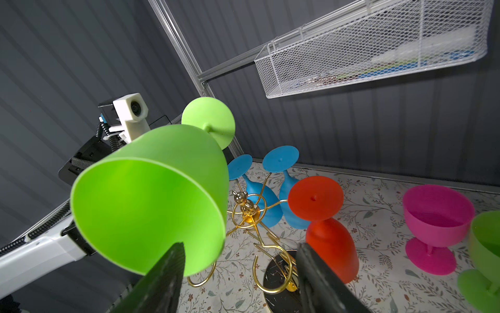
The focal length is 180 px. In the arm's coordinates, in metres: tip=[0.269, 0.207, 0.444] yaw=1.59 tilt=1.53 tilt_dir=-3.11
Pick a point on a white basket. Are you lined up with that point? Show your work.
White basket: at (381, 39)
Spot straight below the gripper: below the picture
Error right in the picture: about 0.287 m
Error up in the picture: about 0.321 m
Picture right, in the arm's axes = (cos(yaw), sin(yaw)) = (cos(1.59), sin(1.59)) = (-0.019, 1.000)
Picture up, in the arm's axes = (-sin(yaw), cos(yaw)) = (-1.000, -0.019)
Move = error right * picture right + error up * picture up = 0.287 * (-0.019, 1.000) + 0.321 * (-1.000, -0.019) = (-0.326, 0.281) m
Target = tip + move = (0.269, 0.207) + (-0.326, 0.281) = (-0.057, 0.488) m
Distance to move = sqrt((-0.326)^2 + 0.281^2) = 0.430 m
Lined up (within 0.02 m)? 0.430 >= 0.02, so no
